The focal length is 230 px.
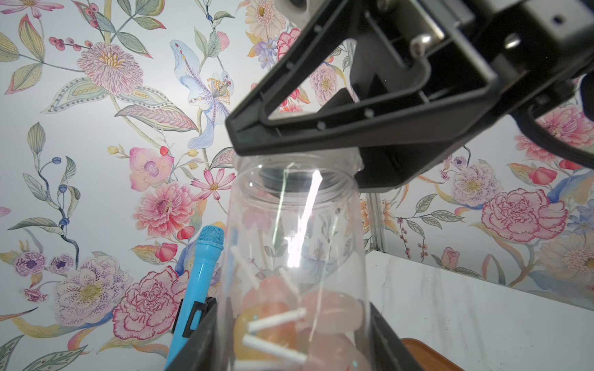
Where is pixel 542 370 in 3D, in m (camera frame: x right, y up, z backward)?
(0.403, -0.284, -0.386)

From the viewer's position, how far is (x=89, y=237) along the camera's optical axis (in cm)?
44.1

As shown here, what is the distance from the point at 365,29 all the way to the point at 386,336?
98 mm

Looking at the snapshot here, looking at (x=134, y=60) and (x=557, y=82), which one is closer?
(x=557, y=82)

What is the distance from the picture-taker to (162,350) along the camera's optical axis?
51.0 centimetres

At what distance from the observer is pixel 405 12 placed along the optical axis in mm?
70

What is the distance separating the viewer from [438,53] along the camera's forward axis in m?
0.06

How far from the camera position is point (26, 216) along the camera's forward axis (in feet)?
1.29

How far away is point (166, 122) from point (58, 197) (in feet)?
0.76

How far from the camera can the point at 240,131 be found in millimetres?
78

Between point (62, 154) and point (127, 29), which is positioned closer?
point (62, 154)

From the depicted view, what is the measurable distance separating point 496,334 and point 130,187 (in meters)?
0.79

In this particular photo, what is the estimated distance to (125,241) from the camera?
47.3cm

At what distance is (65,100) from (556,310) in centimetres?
104.8

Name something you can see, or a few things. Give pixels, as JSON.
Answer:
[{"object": "jar", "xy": [296, 270]}]

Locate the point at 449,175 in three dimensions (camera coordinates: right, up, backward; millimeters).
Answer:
(463, 28, -708)

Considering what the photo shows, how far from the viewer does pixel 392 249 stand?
910 mm

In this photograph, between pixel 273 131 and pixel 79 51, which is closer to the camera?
pixel 273 131
